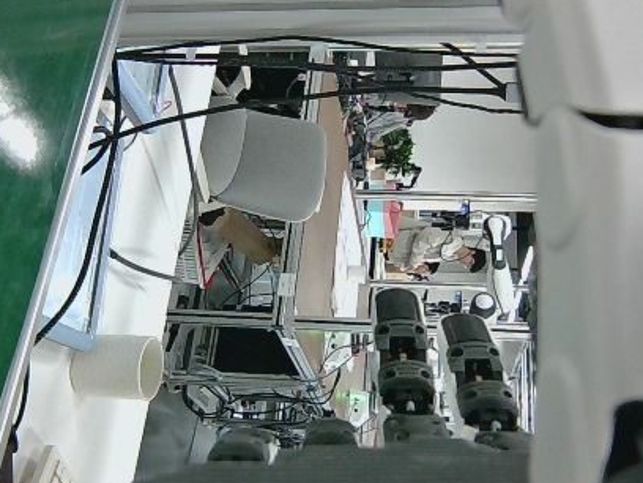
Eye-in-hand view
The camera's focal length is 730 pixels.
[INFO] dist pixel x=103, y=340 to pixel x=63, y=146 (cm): 64
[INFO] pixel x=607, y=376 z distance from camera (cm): 11
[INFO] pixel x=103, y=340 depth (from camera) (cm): 96
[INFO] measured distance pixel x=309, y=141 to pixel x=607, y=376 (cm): 205
